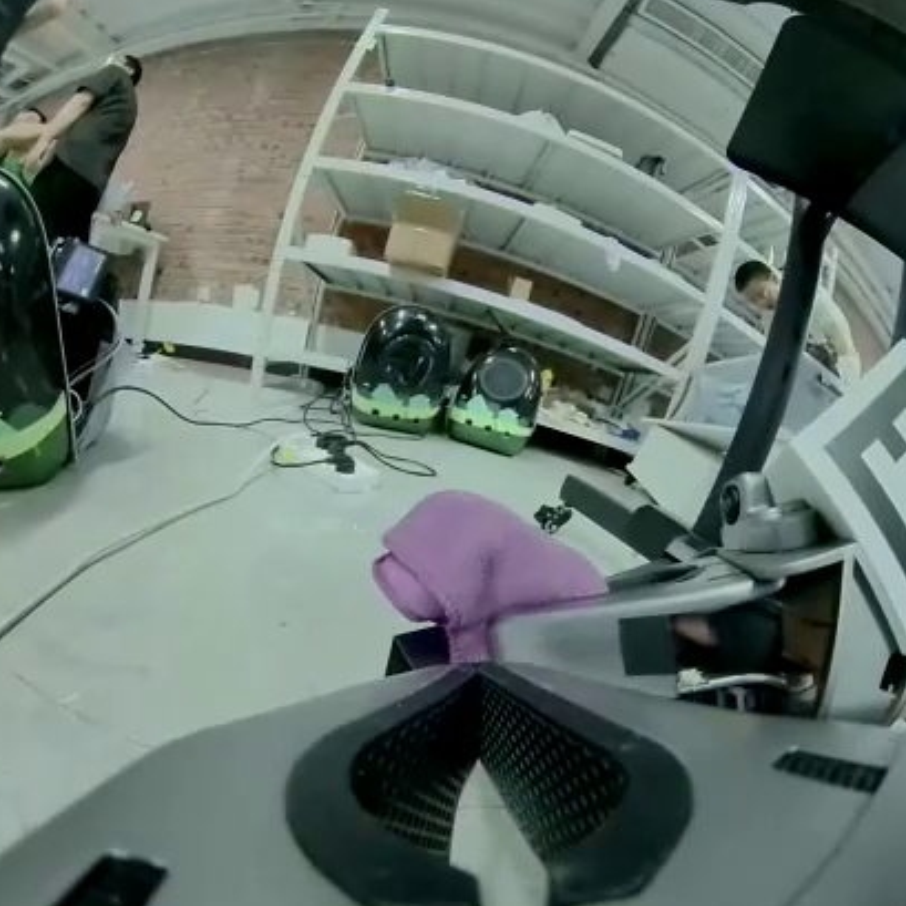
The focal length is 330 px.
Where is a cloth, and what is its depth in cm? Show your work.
Location: (466, 565)
Edges: (436, 621), (531, 526)
Size in pixels = √((531 − 436)² + (621 − 526)²) = 134 px
True size ≈ 5.7 cm
Depth = focal length × true size / size in pixels = 330 × 5.7 / 134 = 14.0 cm
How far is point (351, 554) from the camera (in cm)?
39.6
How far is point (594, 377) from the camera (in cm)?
205.4
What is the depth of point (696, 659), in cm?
9.1
